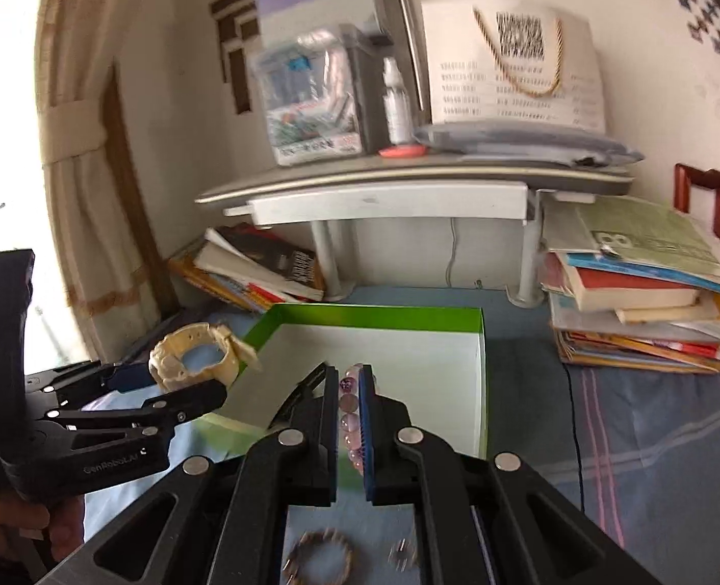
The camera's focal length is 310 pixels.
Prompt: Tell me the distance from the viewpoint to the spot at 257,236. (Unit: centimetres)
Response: Around 59.2 cm.

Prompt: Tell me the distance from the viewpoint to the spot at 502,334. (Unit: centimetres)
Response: Around 39.6 cm.

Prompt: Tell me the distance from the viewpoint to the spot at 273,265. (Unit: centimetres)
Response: Around 52.0 cm.

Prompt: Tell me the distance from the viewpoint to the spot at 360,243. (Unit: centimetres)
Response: Around 58.9 cm.

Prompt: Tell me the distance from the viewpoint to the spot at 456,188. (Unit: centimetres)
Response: Around 21.8 cm.

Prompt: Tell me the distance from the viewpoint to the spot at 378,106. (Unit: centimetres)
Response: Around 34.1 cm.

